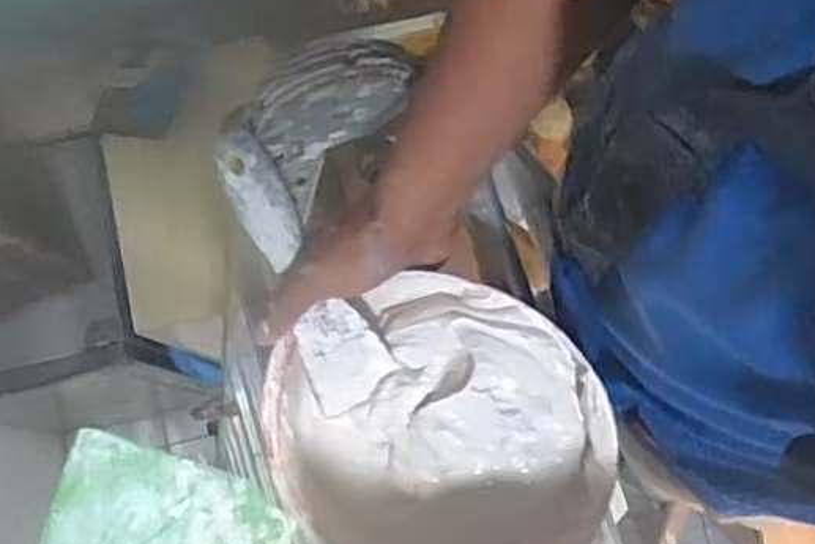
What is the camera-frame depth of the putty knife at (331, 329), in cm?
54.2
